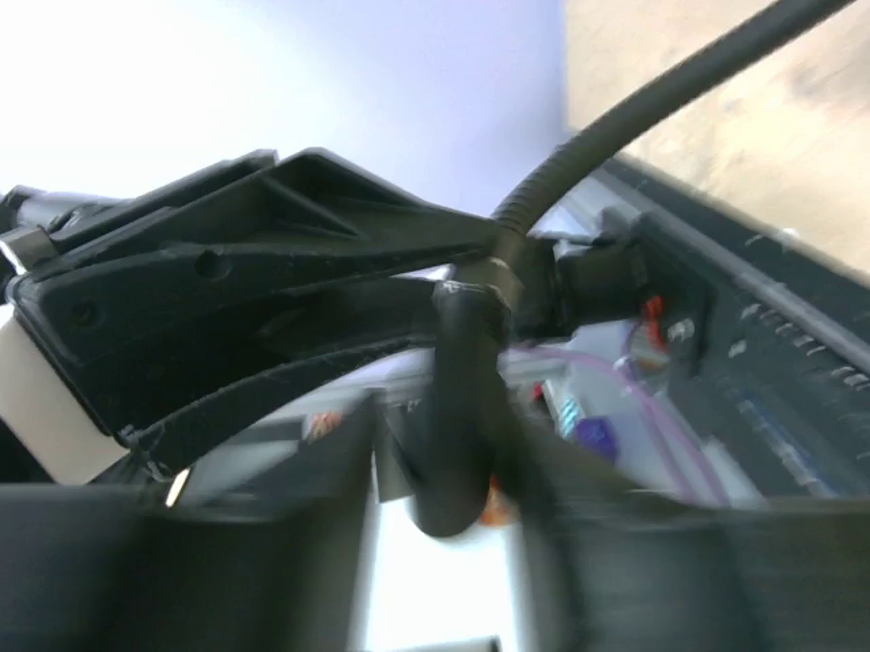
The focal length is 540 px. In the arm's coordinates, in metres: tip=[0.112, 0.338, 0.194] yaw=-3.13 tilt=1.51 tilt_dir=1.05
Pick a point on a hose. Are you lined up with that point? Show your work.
Hose: pixel (711, 67)
Going straight down, the gripper lands at: (440, 398)
Offset right in the image ≈ -0.076 m (as if seen from straight overhead; perspective puts the point's pixel right of the landing spot)
Offset up in the image ≈ -0.007 m (as if seen from straight overhead; perspective puts the point's pixel above the landing spot)
Image right, in the arm's axes = (cos(yaw), sin(yaw)) = (cos(-3.13), sin(-3.13)) = (-1.000, -0.012)
Image up, in the arm's axes = (-sin(yaw), cos(yaw)) = (0.012, -1.000)
Move = offset right × image right + offset up × image up = -0.076 × (-1.000, -0.012) + (-0.007) × (0.012, -1.000) = (0.076, 0.008) m
New position = tip + move = (0.112, 0.338) + (0.076, 0.008) = (0.188, 0.346) m
Distance to move = √(0.076² + 0.008²) = 0.076 m
Lined up (within 0.02 m)? 0.076 ≥ 0.02, so no
